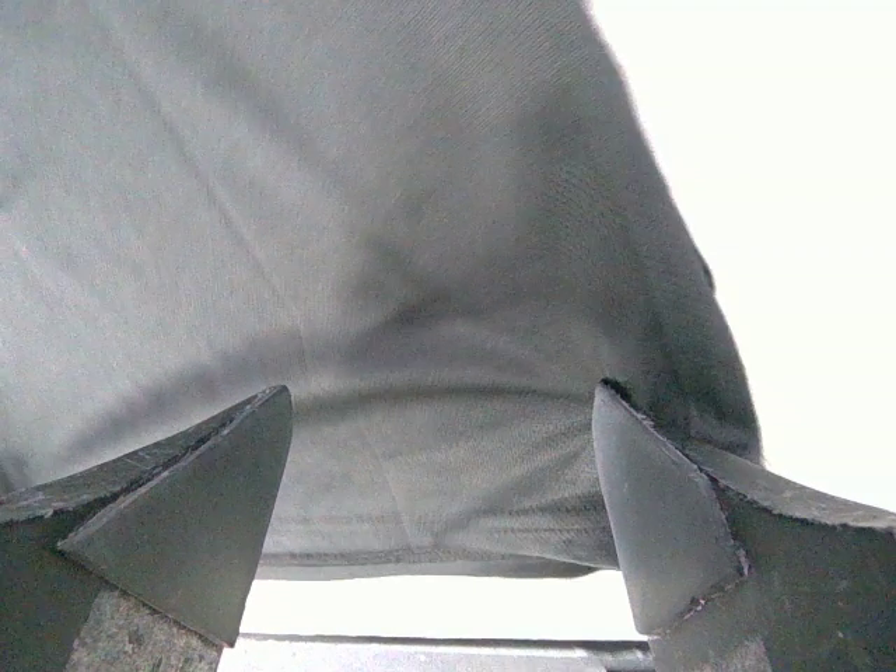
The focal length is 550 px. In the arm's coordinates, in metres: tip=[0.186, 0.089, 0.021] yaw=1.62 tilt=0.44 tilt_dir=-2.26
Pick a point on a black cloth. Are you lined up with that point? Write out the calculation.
Black cloth: pixel (394, 209)
Where the gripper would land: (454, 377)
Error right in the image ≈ -0.016 m
Error up in the image ≈ 0.048 m
Image right, in the arm's axes = (cos(yaw), sin(yaw)) = (cos(1.62), sin(1.62)) = (-0.049, 0.999)
Image up, in the arm's axes = (-sin(yaw), cos(yaw)) = (-0.999, -0.049)
Move = error right × image right + error up × image up = -0.016 × (-0.049, 0.999) + 0.048 × (-0.999, -0.049) = (-0.047, -0.018) m
Target = tip + move = (0.186, 0.089) + (-0.047, -0.018) = (0.139, 0.071) m
Length of the move = √((-0.047)² + (-0.018)²) = 0.050 m
Lined up (within 0.02 m)? 0.050 ≥ 0.02, so no
